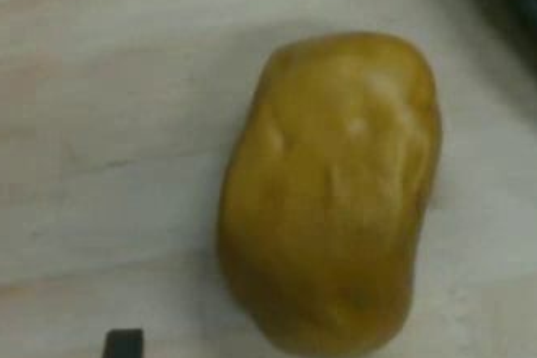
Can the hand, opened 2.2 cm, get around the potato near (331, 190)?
No
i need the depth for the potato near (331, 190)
I'd say 25.5 cm.
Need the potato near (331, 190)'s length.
9.0 cm or so.
